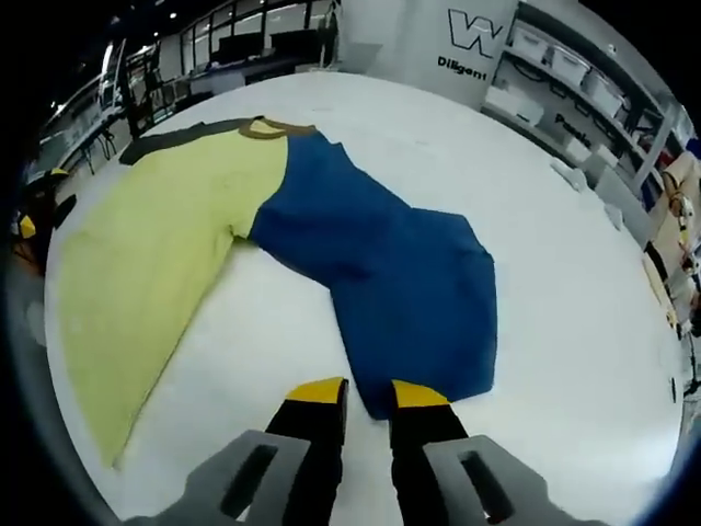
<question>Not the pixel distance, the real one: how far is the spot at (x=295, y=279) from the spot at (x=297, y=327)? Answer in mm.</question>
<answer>35</answer>
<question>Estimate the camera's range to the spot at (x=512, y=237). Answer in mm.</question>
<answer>217</answer>
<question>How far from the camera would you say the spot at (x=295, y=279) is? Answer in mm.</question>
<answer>155</answer>
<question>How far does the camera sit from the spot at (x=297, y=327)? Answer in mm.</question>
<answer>137</answer>
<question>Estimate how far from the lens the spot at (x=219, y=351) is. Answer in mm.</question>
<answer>119</answer>
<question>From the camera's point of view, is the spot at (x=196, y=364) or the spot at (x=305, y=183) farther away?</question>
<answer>spot at (x=305, y=183)</answer>
